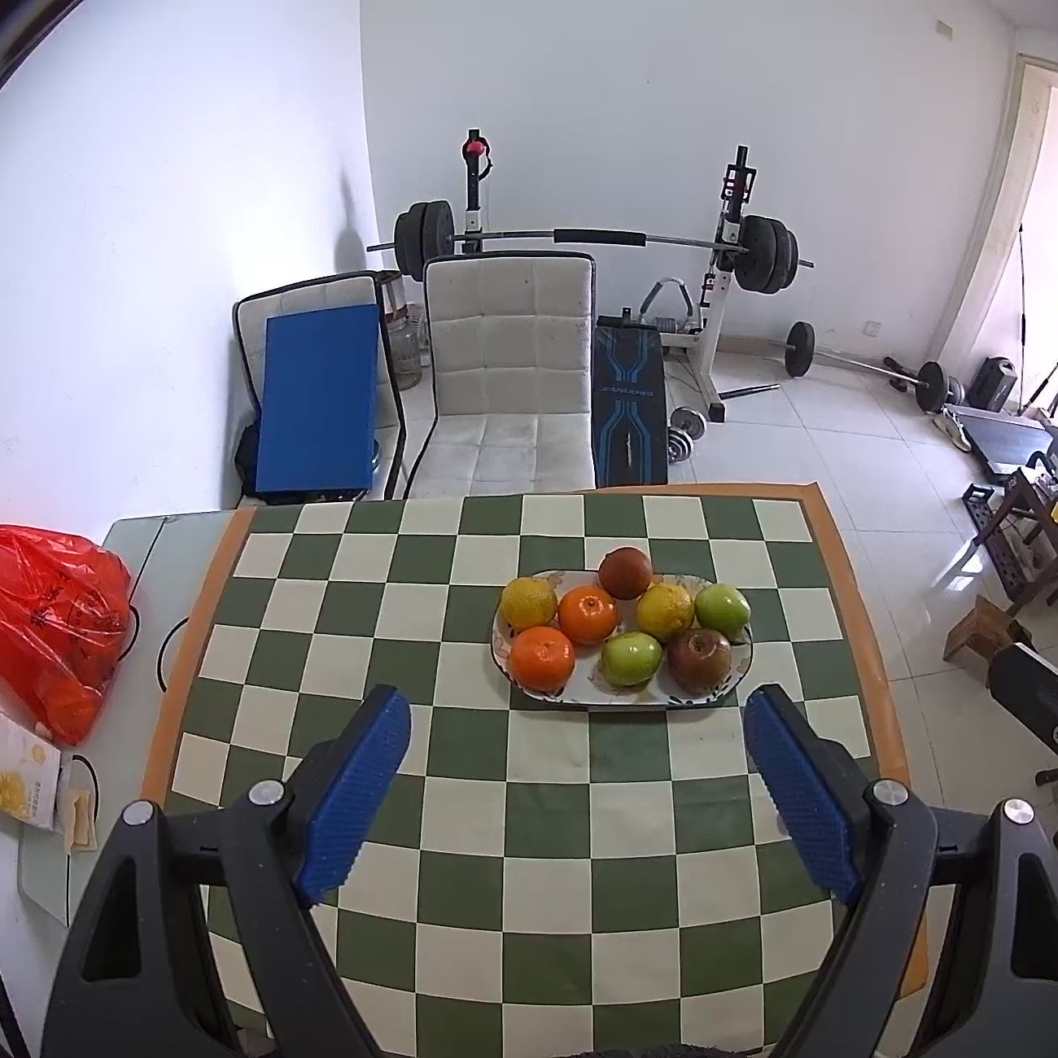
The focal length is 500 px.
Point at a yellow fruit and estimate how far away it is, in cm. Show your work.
Location: (662, 615)
Endpoints: (652, 636), (679, 585)
Size in the image = √((679 - 652)² + (636 - 585)²) = 58 px
True size ≈ 5.6 cm
Depth = focal length × true size / size in the image = 500 × 5.6 / 58 = 48.3 cm
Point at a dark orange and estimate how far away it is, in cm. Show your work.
Location: (540, 662)
Endpoints: (534, 690), (549, 627)
Size in the image = √((549 - 534)² + (690 - 627)²) = 65 px
True size ≈ 6.2 cm
Depth = focal length × true size / size in the image = 500 × 6.2 / 65 = 47.7 cm
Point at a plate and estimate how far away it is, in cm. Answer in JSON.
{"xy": [586, 688], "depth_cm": 48.2}
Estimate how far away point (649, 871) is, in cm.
38.2
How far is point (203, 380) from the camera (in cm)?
84.3
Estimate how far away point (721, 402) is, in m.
1.93
